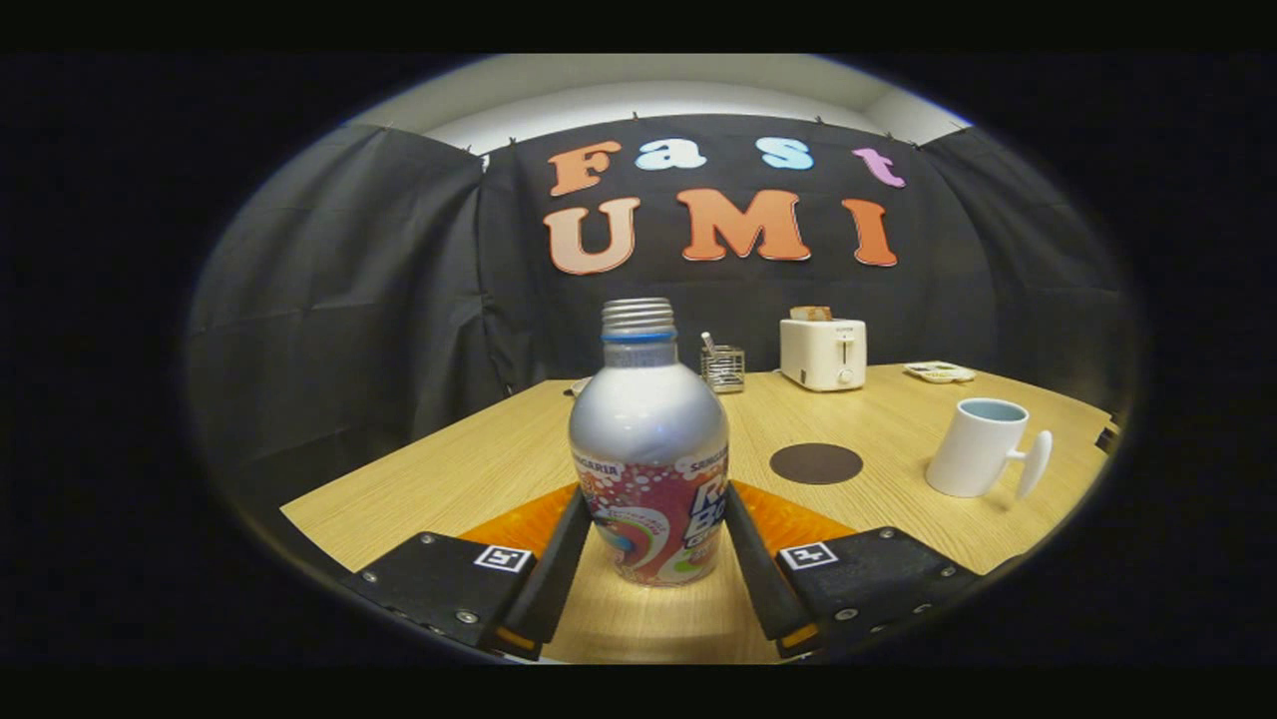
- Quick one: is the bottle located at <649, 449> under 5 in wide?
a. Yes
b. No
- a
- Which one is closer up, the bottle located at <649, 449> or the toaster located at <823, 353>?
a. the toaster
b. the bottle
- b
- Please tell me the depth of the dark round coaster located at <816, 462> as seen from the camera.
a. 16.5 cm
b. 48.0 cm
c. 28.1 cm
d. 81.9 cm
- c
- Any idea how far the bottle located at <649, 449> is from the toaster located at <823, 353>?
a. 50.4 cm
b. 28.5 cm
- a
